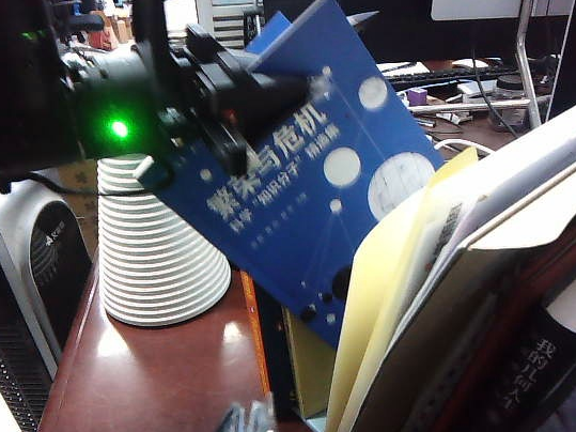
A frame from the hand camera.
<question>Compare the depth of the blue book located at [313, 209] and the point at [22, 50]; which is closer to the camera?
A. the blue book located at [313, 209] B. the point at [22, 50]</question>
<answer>B</answer>
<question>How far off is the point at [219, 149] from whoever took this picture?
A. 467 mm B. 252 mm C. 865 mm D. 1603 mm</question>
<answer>B</answer>
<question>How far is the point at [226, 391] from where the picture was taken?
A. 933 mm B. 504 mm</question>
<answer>B</answer>
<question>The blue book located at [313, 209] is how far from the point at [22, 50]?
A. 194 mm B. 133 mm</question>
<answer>A</answer>
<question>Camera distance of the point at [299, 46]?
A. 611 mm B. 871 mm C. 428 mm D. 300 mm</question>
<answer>D</answer>
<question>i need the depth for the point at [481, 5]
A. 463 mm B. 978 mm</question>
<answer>B</answer>
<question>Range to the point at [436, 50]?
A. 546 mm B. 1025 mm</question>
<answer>B</answer>
